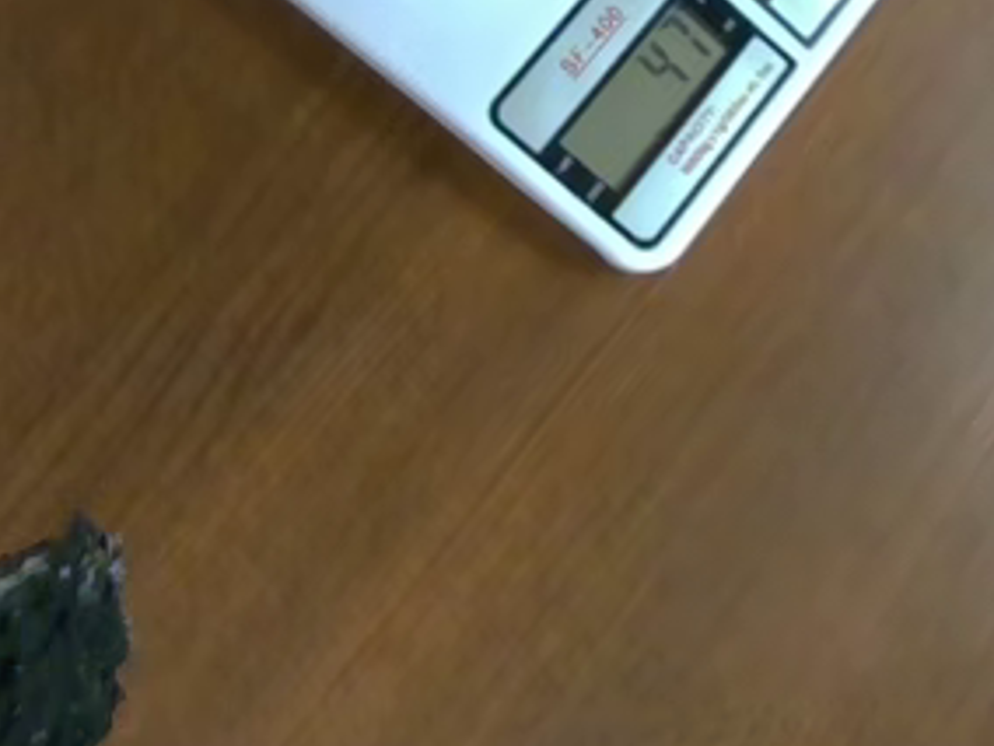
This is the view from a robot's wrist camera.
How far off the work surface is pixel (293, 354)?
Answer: 0.0 centimeters
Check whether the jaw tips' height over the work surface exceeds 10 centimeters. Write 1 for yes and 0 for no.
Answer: 1
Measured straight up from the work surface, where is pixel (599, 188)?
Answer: 1.9 centimeters
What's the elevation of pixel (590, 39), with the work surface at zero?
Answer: 2.2 centimeters
